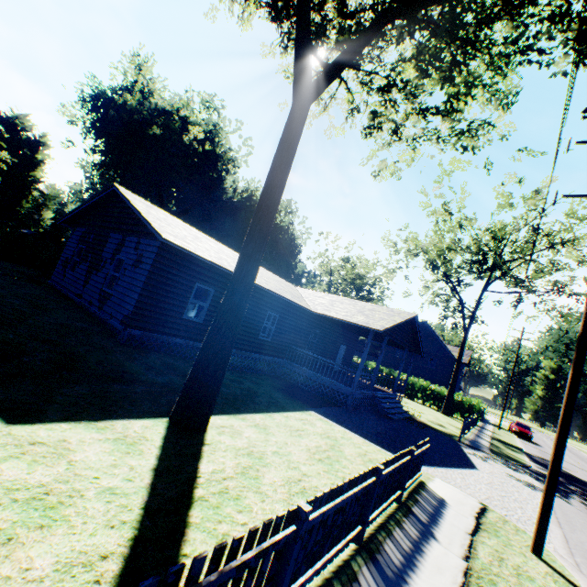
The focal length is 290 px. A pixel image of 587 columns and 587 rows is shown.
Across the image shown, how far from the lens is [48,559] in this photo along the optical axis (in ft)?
9.78

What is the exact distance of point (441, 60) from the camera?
724 cm

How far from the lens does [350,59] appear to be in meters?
8.63

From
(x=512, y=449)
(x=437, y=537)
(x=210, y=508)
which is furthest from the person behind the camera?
(x=512, y=449)

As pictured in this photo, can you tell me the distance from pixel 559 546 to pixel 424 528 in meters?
4.89

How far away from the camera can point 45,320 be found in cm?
933

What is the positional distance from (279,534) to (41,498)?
3123 millimetres

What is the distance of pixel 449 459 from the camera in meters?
12.5

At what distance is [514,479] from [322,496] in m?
14.3

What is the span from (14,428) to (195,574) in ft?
15.6

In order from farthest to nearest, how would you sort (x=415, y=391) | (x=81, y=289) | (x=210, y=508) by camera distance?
(x=415, y=391) → (x=81, y=289) → (x=210, y=508)

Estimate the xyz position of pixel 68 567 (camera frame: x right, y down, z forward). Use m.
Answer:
(-2.28, 2.77, 2.97)

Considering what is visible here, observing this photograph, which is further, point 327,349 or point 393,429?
point 327,349

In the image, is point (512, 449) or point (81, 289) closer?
point (81, 289)

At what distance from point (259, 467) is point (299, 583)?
3.07m

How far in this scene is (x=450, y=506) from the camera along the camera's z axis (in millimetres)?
7465

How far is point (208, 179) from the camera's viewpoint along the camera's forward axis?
4394 centimetres

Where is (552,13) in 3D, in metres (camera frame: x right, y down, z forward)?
(7.30, -7.89, 8.27)

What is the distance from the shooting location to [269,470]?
633 centimetres

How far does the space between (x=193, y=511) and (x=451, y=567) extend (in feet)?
14.7

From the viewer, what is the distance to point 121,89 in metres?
39.6

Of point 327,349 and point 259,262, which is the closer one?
point 259,262

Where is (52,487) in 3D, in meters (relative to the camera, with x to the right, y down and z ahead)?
(-3.19, 2.57, 3.88)
